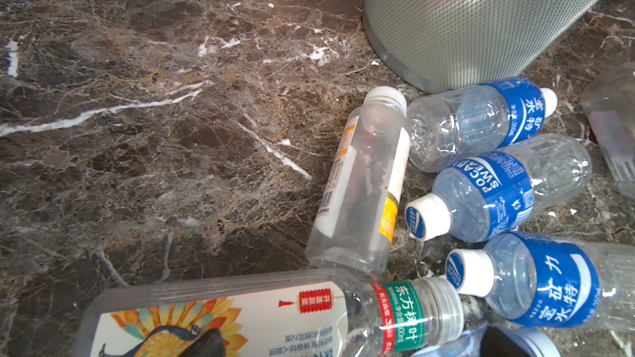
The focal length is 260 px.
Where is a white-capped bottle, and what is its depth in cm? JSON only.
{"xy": [493, 188], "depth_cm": 19.1}
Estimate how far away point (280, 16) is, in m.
0.30
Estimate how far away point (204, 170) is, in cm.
22.1
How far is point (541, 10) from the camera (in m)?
0.21
